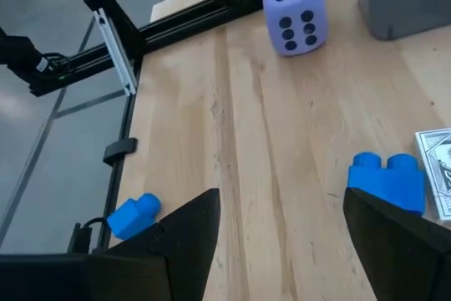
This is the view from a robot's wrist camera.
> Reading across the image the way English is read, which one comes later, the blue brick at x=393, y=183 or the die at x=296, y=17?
the blue brick
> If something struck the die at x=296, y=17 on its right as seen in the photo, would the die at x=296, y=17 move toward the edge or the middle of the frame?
the middle
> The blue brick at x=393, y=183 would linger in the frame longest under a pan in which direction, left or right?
right
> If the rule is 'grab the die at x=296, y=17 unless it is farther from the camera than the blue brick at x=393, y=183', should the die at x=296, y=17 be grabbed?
no
